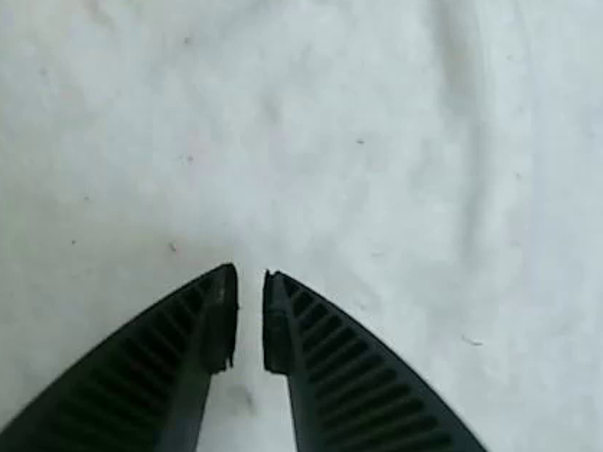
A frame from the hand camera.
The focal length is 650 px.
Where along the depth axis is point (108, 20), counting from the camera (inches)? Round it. Around 7 inches.
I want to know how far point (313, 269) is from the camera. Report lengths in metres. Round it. Around 0.18 metres.
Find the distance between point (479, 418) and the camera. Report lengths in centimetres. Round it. The depth is 19 centimetres.
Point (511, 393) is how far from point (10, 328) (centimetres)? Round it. Best guess: 14 centimetres.
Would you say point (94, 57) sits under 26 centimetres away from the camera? yes
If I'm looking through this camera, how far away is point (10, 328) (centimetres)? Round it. Around 16 centimetres.
